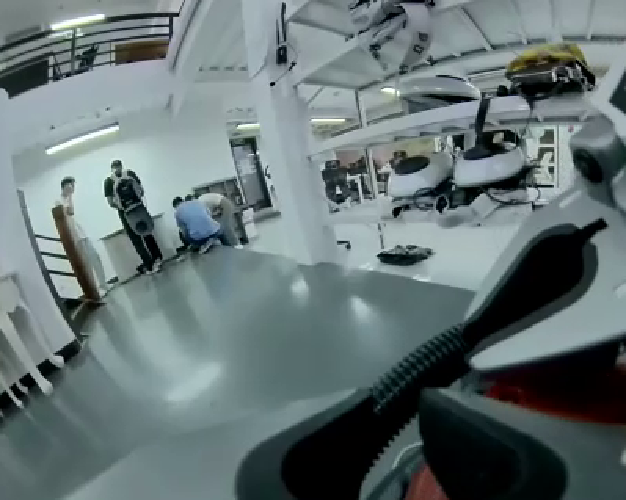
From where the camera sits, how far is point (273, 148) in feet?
4.767

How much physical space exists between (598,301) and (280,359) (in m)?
0.915

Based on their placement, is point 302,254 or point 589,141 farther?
point 302,254

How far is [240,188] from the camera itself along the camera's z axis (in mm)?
5115

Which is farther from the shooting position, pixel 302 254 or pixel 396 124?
pixel 302 254

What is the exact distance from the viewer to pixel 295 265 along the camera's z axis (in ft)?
5.789

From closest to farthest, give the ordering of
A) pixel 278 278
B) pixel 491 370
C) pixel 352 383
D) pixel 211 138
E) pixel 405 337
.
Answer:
pixel 491 370 → pixel 352 383 → pixel 405 337 → pixel 278 278 → pixel 211 138

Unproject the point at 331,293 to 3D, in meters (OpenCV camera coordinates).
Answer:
(0.089, 0.220, 1.187)

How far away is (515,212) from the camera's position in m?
0.608

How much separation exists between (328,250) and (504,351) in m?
1.534

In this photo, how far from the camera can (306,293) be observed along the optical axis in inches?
49.98

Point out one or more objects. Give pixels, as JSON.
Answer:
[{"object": "hose", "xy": [425, 358]}]

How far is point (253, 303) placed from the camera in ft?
4.527

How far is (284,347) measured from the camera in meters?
0.905

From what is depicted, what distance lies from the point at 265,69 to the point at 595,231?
1651 mm

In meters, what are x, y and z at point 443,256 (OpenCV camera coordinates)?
(0.882, 0.033, 1.453)

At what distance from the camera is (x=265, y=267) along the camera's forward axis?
194.5 cm

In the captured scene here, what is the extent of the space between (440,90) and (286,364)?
1.335m
